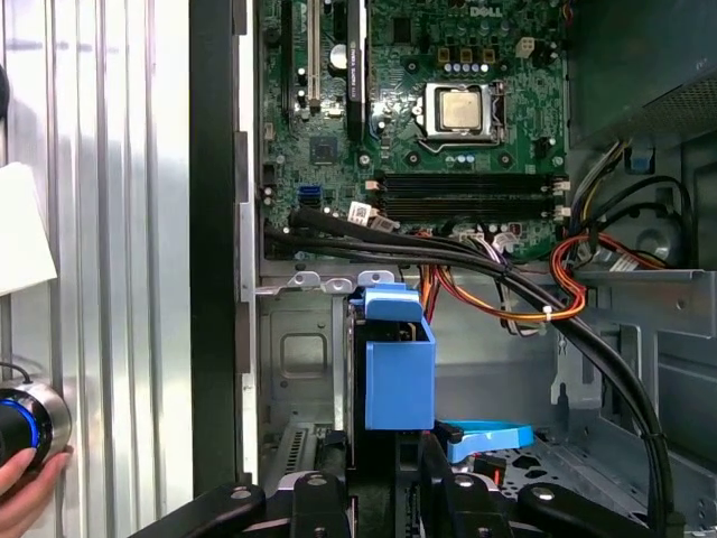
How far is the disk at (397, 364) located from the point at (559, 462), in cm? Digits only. 25.9
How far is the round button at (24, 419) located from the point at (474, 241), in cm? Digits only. 36.3
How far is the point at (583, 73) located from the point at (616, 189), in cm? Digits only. 9.9
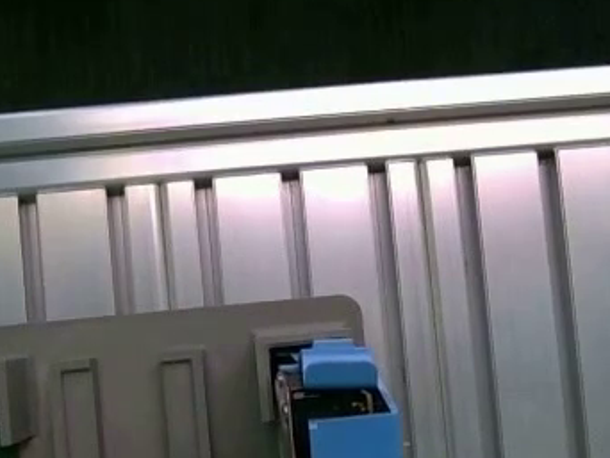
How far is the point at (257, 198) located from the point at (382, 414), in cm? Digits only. 17.8
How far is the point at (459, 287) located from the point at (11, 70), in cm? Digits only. 101.4
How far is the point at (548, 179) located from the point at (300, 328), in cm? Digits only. 13.6
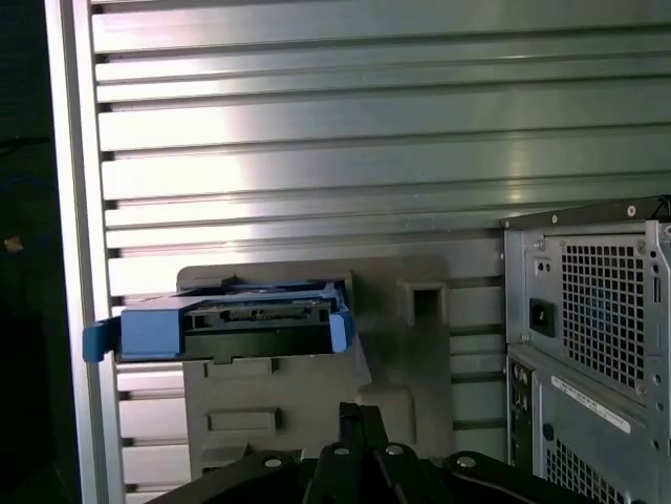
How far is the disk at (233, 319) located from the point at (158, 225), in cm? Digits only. 18.9
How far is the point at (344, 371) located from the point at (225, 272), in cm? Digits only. 12.4
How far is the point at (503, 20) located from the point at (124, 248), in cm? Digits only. 36.3
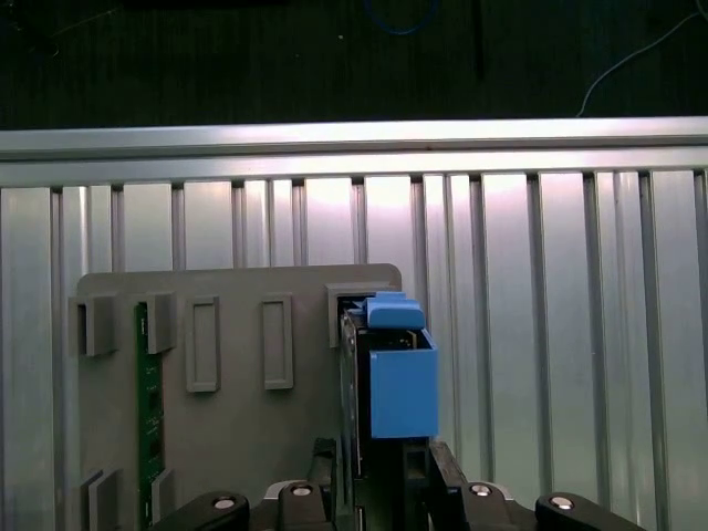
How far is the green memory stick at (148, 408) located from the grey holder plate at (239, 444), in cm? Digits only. 5.9
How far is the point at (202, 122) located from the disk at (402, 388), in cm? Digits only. 110.5
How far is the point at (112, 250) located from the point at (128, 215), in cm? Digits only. 2.5
